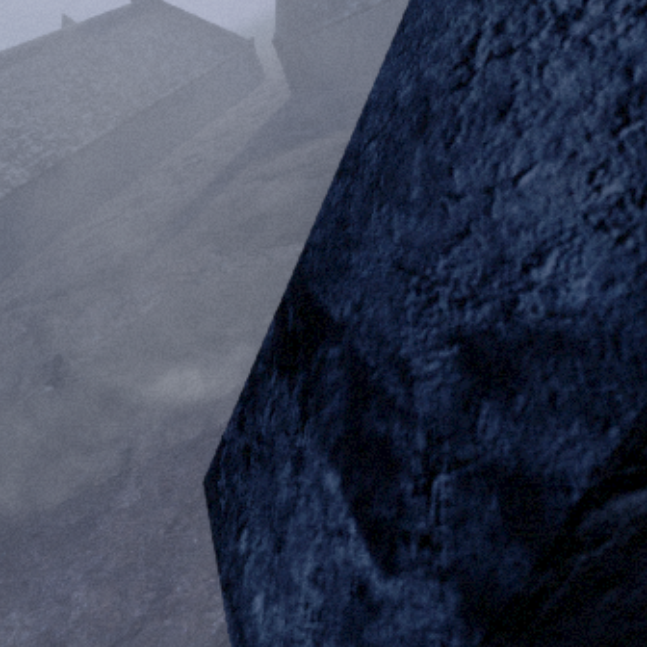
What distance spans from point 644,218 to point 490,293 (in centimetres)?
14

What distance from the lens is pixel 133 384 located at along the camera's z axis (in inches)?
500

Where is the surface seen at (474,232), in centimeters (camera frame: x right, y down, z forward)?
(14, -8, 60)

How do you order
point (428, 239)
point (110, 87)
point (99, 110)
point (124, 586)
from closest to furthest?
point (428, 239), point (124, 586), point (99, 110), point (110, 87)

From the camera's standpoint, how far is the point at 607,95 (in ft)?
1.66

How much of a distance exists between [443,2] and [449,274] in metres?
0.40

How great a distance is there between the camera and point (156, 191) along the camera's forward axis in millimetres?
29548

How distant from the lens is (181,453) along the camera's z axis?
990cm

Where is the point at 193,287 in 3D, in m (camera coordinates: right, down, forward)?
(-3.53, -0.94, 16.32)

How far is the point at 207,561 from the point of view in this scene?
7650 mm

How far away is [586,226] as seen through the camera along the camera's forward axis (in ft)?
1.58

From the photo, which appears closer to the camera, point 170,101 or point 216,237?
point 216,237

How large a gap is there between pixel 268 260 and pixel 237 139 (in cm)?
1904

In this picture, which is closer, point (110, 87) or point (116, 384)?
point (116, 384)

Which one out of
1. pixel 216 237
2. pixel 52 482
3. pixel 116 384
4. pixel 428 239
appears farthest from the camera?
pixel 216 237

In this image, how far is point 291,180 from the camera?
21.8 meters

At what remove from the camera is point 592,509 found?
421 millimetres

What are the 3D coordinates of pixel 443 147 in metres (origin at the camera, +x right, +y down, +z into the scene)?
(0.13, -0.19, 0.70)

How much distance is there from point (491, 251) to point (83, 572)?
361 inches

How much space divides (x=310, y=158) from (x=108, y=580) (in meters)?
18.3

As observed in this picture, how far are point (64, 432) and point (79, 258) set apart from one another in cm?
1371

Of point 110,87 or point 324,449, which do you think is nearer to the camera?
point 324,449

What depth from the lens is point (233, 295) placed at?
14834 mm
